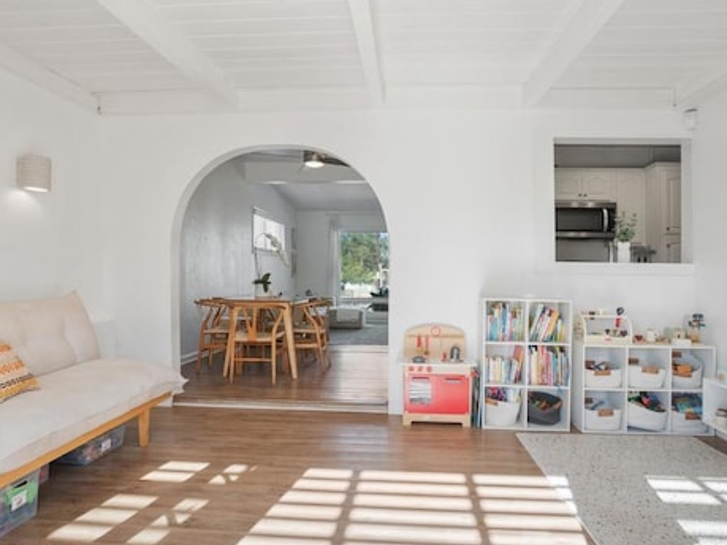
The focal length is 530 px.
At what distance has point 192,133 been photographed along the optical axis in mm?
4185

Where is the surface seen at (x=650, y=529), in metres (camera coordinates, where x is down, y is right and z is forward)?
(1.07, 1.20, 2.20)

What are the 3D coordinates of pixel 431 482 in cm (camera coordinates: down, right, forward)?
(108, 35, 271)

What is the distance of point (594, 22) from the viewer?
2.70 metres

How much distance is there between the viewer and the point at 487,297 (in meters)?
3.97

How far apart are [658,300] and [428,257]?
173cm

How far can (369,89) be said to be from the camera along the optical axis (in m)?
3.69

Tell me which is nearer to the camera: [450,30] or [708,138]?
[450,30]

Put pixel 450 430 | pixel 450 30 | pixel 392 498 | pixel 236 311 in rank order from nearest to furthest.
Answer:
1. pixel 392 498
2. pixel 450 30
3. pixel 450 430
4. pixel 236 311

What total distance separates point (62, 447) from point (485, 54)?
3.23 metres

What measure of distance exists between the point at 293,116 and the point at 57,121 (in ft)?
5.49

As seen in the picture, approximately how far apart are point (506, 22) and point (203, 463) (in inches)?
117

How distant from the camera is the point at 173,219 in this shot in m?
4.20

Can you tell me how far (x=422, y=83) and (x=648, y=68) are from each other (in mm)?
1493

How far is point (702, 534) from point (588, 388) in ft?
4.82

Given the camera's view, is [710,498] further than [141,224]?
No

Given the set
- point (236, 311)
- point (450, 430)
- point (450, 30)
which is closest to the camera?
point (450, 30)

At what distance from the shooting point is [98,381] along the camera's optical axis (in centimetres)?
275

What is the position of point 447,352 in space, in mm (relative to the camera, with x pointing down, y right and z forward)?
(601, 629, 3973)

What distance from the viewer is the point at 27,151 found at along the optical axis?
3.50 metres

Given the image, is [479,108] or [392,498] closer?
[392,498]

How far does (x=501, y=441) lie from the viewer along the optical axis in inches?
134

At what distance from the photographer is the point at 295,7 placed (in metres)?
2.71
